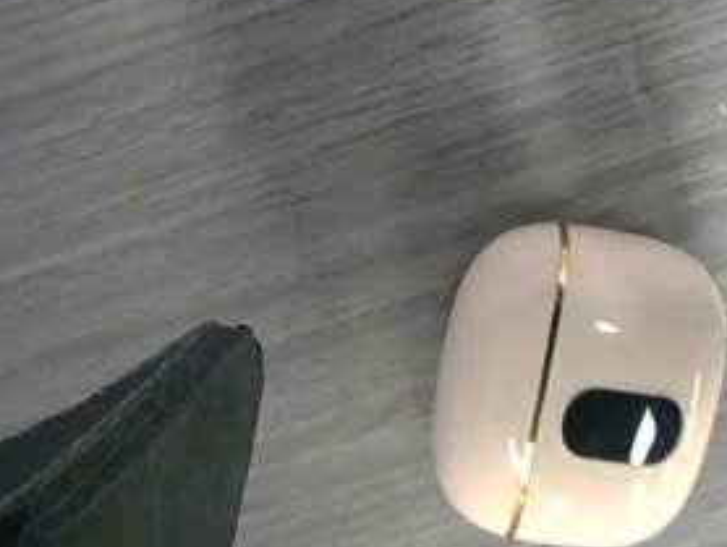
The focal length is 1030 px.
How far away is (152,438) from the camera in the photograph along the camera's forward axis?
10.9 cm

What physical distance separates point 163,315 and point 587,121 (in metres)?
0.080

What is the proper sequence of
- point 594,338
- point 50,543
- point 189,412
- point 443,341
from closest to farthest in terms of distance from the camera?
point 50,543 → point 189,412 → point 594,338 → point 443,341

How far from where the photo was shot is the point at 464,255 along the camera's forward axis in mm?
175

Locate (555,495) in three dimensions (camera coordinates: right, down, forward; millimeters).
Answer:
(30, 35, 161)

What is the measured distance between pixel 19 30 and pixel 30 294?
4.5cm

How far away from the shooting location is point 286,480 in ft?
0.631

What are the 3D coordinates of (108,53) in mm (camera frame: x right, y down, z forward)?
(-40, -36, 172)

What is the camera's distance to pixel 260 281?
0.594 ft

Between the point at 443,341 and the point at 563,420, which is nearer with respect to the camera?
the point at 563,420

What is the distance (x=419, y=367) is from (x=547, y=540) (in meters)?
0.037

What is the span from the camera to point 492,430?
6.30 inches

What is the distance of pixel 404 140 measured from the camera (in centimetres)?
17.0

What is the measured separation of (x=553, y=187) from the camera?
0.170 meters

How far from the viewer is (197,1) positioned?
0.167 metres

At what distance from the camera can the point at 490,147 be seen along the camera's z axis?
0.169 m

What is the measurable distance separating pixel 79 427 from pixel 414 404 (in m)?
0.087

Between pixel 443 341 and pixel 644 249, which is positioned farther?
pixel 443 341

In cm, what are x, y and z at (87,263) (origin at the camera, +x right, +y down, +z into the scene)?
(-4.6, -0.2, 18.4)

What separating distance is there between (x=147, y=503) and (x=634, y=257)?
0.266ft

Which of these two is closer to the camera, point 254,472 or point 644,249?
point 644,249

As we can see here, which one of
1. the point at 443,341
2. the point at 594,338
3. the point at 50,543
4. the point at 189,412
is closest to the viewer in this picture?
the point at 50,543

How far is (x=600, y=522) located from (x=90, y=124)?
0.105 meters
